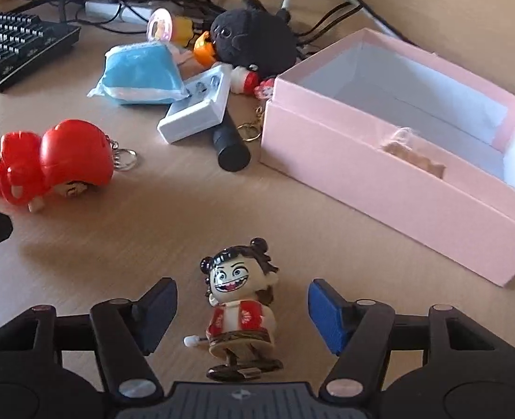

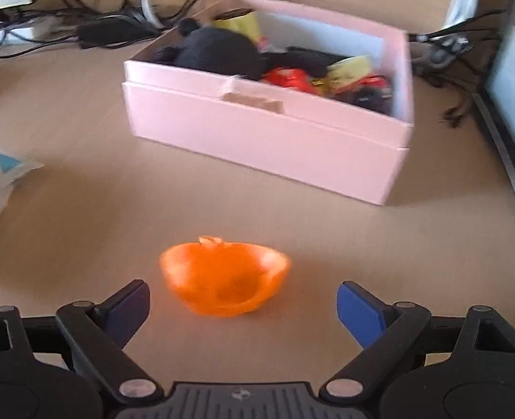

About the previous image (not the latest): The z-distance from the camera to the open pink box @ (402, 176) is 7.5 inches.
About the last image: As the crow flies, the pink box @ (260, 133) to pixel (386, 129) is 3.0 inches.
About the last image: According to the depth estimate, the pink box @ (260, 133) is 8.4 inches from the camera.
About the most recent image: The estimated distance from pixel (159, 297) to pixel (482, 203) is 9.6 inches.
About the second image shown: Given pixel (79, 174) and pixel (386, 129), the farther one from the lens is pixel (79, 174).
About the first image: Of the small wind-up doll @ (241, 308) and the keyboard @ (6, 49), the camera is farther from the keyboard.
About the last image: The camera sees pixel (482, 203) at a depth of 9.3 inches.
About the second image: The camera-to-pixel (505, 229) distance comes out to 8.6 inches.
